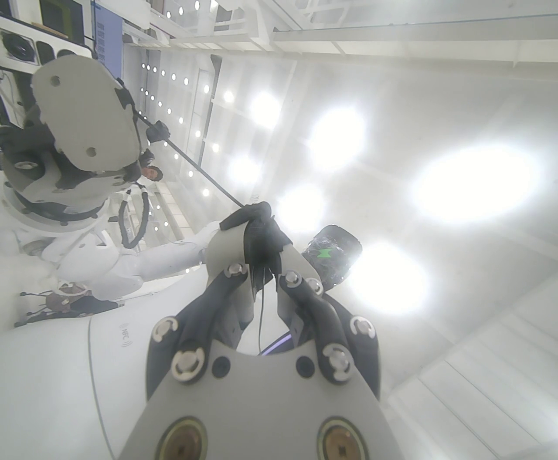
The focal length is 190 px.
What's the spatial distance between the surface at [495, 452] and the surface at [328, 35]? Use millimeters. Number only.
7207
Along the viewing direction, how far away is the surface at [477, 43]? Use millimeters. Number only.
2230
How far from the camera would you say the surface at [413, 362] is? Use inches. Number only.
150.3
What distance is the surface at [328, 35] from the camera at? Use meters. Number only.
3.363
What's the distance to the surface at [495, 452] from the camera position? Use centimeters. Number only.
296.3
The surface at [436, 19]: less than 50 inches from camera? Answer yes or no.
No
